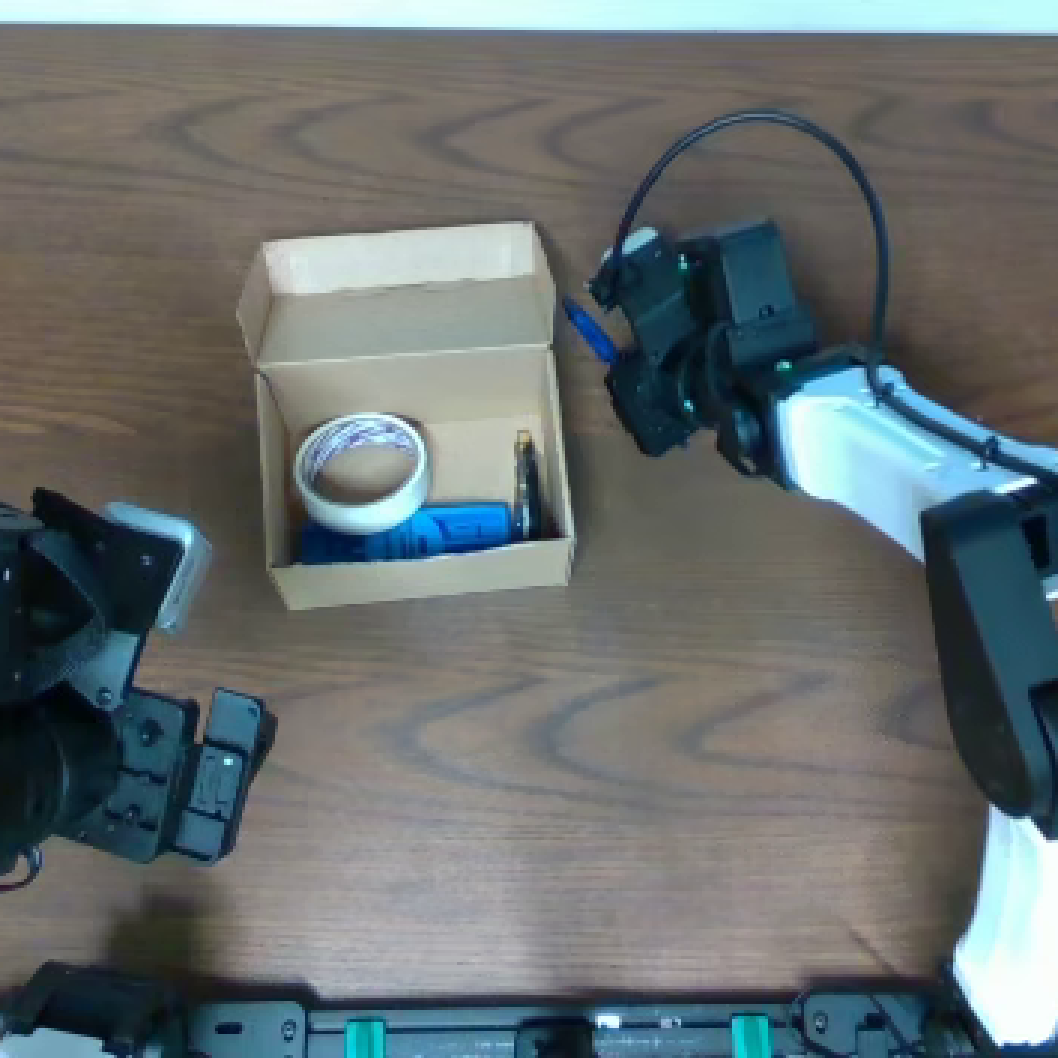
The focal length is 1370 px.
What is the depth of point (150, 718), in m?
0.519
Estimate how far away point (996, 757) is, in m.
0.534
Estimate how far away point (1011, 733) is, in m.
0.514
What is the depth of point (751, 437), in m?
0.724
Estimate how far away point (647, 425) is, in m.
0.882
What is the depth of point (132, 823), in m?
0.523
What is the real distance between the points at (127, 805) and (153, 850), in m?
0.020
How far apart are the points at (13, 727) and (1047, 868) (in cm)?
41.3
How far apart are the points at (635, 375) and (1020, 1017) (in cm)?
43.0
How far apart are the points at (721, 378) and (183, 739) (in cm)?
41.2
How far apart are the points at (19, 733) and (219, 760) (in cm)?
8.7
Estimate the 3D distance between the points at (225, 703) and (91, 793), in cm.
6.1
